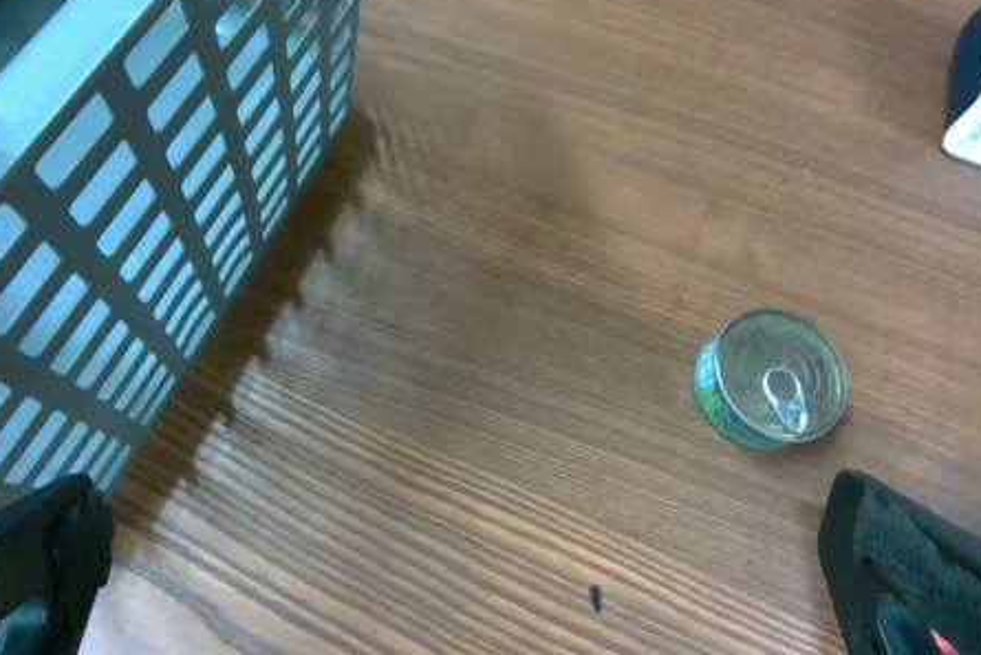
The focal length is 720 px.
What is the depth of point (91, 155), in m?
0.19
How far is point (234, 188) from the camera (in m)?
0.30
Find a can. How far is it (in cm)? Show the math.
Pixel: (770, 371)
Edges: (705, 413), (833, 349)
Size in pixels = √((833 − 705)² + (413 − 349)²) = 143 px
Real size ≈ 8.0 cm
Distance = focal length × real size ÷ size in pixels = 720 × 8.0 ÷ 143 = 40.3 cm
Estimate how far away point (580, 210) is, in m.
0.46
